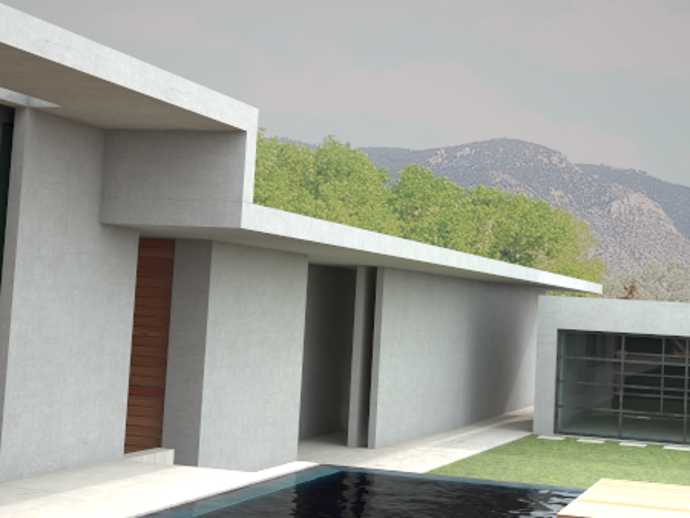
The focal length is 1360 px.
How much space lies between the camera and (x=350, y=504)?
38.5 ft

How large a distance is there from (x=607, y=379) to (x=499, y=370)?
15.1 feet

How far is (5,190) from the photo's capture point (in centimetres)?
1203

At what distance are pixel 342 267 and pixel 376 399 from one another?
3.13 metres

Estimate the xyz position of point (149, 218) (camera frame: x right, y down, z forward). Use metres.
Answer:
(-1.88, -0.39, 13.04)

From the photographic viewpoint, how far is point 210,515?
10.7 m

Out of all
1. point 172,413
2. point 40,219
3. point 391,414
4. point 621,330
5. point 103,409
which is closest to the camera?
point 40,219

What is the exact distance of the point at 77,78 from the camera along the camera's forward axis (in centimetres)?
1015

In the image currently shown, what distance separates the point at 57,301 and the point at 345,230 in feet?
13.8

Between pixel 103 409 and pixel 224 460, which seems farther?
pixel 224 460

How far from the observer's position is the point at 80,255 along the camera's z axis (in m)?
12.9

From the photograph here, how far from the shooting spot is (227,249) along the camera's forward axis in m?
16.2

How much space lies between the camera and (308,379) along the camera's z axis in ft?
77.4

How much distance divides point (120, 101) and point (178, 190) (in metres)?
1.84

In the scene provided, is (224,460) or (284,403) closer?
(224,460)

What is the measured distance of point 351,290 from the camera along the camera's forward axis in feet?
84.2

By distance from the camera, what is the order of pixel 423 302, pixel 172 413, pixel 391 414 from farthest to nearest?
1. pixel 423 302
2. pixel 391 414
3. pixel 172 413

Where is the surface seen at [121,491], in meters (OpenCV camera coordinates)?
(-1.91, 1.98, 11.75)

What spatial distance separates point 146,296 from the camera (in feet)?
57.5

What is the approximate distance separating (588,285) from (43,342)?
23687 millimetres

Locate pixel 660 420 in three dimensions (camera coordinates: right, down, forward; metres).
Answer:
(6.21, 3.17, 26.94)

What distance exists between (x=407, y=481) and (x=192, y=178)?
11.9 ft

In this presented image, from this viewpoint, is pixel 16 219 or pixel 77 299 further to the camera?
pixel 77 299
